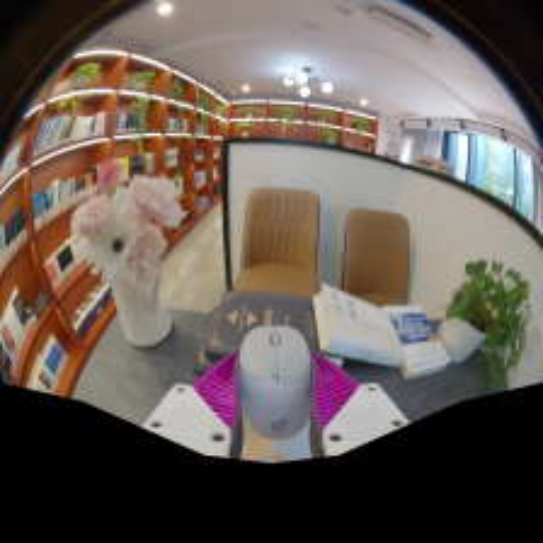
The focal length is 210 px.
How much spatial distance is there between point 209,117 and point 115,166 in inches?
142.01

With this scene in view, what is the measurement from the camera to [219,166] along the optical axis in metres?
4.04

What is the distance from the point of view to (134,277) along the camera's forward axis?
0.819 feet

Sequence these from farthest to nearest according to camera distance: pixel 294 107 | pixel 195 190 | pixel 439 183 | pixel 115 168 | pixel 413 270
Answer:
pixel 294 107, pixel 195 190, pixel 413 270, pixel 439 183, pixel 115 168

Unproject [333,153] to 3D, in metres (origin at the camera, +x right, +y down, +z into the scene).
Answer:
(0.357, -0.681, 1.066)

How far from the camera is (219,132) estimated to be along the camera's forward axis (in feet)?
11.15

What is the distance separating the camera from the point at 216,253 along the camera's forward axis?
8.154 feet

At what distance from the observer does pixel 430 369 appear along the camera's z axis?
0.33 m

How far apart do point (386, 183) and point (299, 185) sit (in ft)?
1.86

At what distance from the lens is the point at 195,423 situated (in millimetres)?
66

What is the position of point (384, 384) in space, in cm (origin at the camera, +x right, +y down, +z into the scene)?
(22.3, 22.6, 33.3)

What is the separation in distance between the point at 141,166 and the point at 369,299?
2184mm

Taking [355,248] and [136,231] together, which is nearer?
[136,231]

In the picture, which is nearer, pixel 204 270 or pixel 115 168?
pixel 115 168

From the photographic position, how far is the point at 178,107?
175.8 cm

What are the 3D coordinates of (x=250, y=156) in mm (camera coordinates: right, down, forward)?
(-124, -670, 1111)

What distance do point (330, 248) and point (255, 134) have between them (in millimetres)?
3630

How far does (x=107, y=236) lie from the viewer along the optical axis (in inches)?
8.77

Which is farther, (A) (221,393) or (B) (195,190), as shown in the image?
(B) (195,190)

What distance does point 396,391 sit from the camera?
31.4 centimetres

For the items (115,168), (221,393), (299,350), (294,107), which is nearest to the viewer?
(221,393)

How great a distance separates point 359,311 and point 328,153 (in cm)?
102.3

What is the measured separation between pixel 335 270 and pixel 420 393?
3.865 feet
